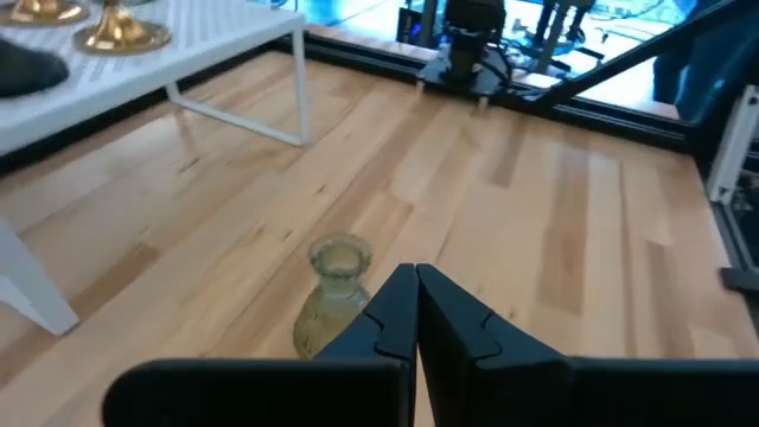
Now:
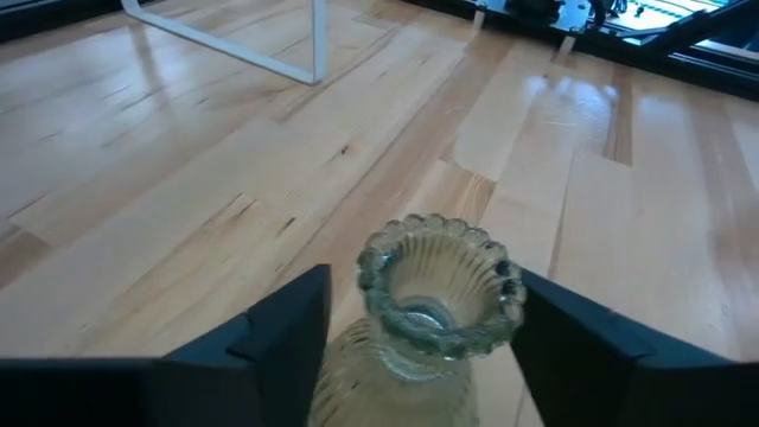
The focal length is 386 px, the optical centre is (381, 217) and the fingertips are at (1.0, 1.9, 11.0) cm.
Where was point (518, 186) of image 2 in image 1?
[429, 206]
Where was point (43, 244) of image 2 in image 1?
[155, 252]
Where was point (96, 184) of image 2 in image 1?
[175, 220]
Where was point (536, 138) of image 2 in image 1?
[447, 173]
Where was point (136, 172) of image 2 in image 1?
[197, 212]
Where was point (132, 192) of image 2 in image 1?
[196, 224]
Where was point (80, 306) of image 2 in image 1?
[179, 284]
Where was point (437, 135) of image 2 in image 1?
[381, 175]
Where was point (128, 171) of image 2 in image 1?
[192, 212]
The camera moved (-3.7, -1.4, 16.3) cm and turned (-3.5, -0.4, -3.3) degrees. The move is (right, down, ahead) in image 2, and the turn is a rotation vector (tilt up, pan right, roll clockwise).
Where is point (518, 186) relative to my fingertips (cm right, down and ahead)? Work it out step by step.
Match in image 1: (429, 206)
Lens distortion: small
Corrected for the turn = (429, 206) rotated by (3.5, 0.4, 3.3) degrees = (433, 185)
Parallax in x = 433 − 518 = -85 px
Pixels from centre = 433 − 381 = 52 px
Depth = (focal length × move right − pixels from centre × move ahead) ÷ parallax = (386 × (-3.7) − 52 × 16.3) ÷ (-85) = (-1428.2 − 847.6) ÷ (-85) = -2275.8 ÷ (-85) = 26.8 cm
Right of the camera = (x − centre x) × depth ÷ focal length = (518 − 381) × 26.8 ÷ 386 = 9.5 cm
Down from the camera = (y − centre y) × depth ÷ focal length = (186 − 217) × 26.8 ÷ 386 = -2.2 cm
From the fingertips = (right, down, depth) − fingertips = (9.5, -2.2, 26.8) − (1.0, 1.9, 11.0) = (8.5, -4.1, 15.8) cm
Between the fingers? no
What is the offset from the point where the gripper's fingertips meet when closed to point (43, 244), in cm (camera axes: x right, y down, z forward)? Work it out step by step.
Match in image 1: (155, 252)
Lens distortion: small
Corrected for the turn = (155, 252) rotated by (3.5, 0.4, 3.3) degrees = (158, 215)
Parallax in x = 158 − 43 = 115 px
Pixels from centre = 158 − 381 = -223 px
Depth = (focal length × move right − pixels from centre × move ahead) ÷ parallax = (386 × (-3.7) − (-223) × 16.3) ÷ 115 = (-1428.2 − (-3634.9)) ÷ 115 = 2206.7 ÷ 115 = 19.2 cm
Right of the camera ≈ -17.1 cm
Down from the camera ≈ 1.4 cm
From the fingertips = (right, down, depth) − fingertips = (-17.1, 1.4, 19.2) − (1.0, 1.9, 11.0) = (-18.1, -0.5, 8.2) cm
Between the fingers? no
